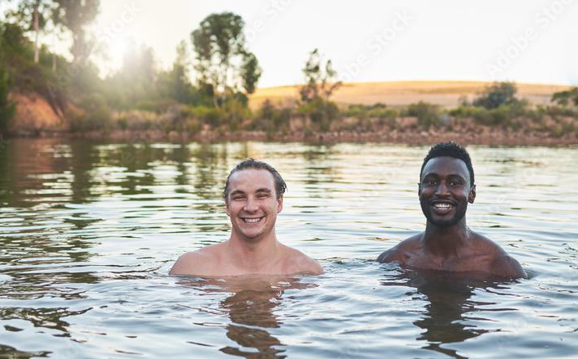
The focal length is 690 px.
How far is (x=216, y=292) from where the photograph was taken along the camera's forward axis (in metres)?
5.93

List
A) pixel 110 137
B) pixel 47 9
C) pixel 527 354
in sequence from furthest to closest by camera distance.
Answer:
pixel 47 9, pixel 110 137, pixel 527 354

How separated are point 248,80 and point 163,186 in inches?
2283

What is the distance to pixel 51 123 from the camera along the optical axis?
55133 mm

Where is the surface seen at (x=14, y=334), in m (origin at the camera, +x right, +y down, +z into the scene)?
(-1.83, 1.03, 4.69)

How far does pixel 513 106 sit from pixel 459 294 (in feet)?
188

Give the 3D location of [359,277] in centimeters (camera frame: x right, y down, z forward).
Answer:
(67, 93, 658)

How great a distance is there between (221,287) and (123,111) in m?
55.5

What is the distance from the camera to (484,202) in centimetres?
1322

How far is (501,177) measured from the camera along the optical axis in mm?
18591

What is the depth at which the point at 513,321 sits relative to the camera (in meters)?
5.03

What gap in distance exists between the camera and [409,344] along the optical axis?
4496 millimetres

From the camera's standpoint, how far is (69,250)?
7901 mm

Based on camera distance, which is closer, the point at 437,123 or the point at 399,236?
the point at 399,236

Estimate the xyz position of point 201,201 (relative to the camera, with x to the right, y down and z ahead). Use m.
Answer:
(-1.65, 0.42, 13.09)

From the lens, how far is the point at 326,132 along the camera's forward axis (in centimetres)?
5283

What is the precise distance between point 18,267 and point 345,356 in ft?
13.2

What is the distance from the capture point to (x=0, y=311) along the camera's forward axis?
5261 millimetres

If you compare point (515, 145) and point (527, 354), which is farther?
point (515, 145)

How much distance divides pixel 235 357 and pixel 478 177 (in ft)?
50.2

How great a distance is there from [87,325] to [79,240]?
3.86 metres

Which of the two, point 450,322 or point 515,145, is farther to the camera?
point 515,145

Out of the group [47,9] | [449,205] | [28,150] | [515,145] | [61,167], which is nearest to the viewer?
[449,205]
